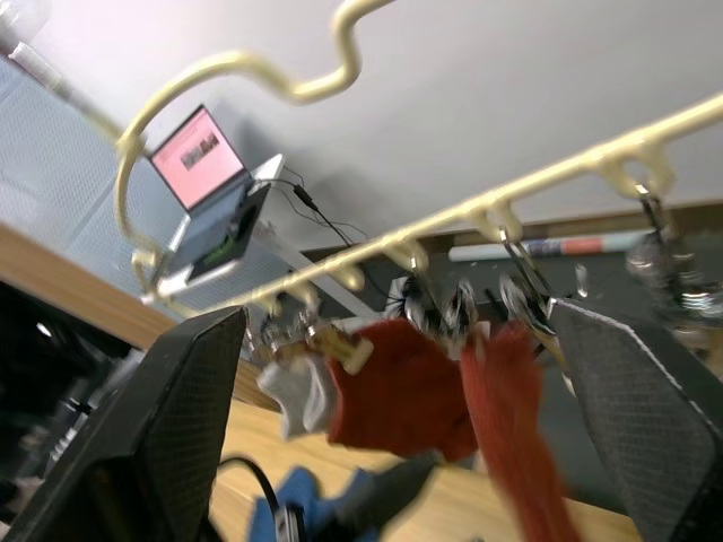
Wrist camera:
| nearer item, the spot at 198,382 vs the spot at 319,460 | The spot at 198,382 |
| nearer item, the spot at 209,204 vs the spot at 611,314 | The spot at 611,314 |
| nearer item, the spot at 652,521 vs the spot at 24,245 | The spot at 652,521 |
